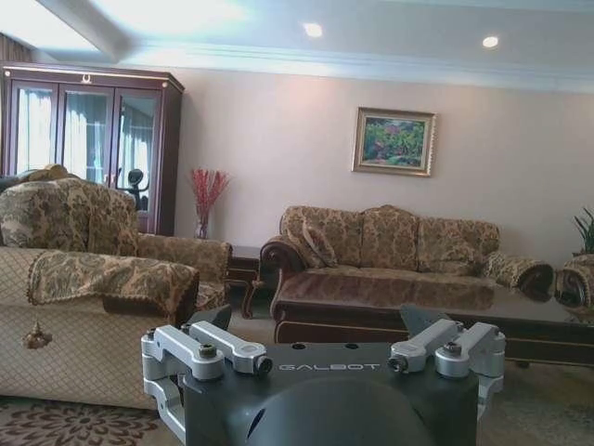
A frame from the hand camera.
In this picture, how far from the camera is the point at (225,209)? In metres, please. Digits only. 3.77
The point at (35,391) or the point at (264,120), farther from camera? point at (264,120)
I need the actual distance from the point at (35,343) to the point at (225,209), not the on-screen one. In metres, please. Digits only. 2.52
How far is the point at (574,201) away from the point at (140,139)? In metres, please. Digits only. 4.32
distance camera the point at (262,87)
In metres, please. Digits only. 3.72
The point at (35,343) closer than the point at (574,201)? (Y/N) Y
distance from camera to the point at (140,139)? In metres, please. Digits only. 3.41
